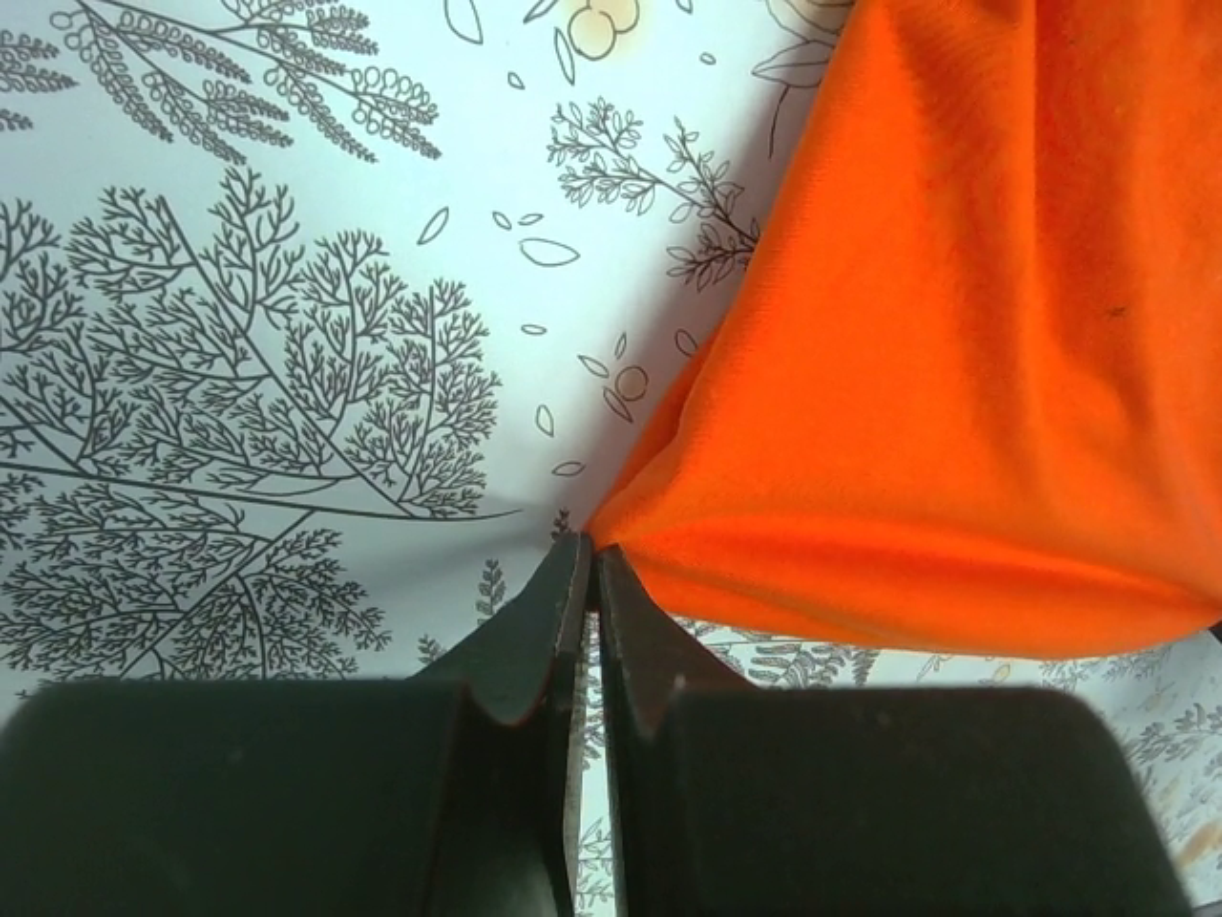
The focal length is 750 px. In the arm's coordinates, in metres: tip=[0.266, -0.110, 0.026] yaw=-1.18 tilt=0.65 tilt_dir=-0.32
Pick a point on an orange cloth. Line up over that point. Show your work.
Orange cloth: at (940, 438)
Spot straight below the gripper: (565, 532)
Error right in the image: about 0.081 m
Error up in the image: about 0.016 m
Image right, in the arm's axes = (cos(yaw), sin(yaw)) = (cos(-1.18), sin(-1.18)) = (0.381, -0.925)
Image up, in the arm's axes = (-sin(yaw), cos(yaw)) = (0.925, 0.381)
Move = error right * image right + error up * image up = 0.081 * (0.381, -0.925) + 0.016 * (0.925, 0.381) = (0.046, -0.069) m
Target = tip + move = (0.266, -0.110) + (0.046, -0.069) = (0.312, -0.179) m
Length of the move = sqrt(0.046^2 + (-0.069)^2) = 0.083 m
Lined up before moving (within 0.02 m)? 0.083 >= 0.02, so no
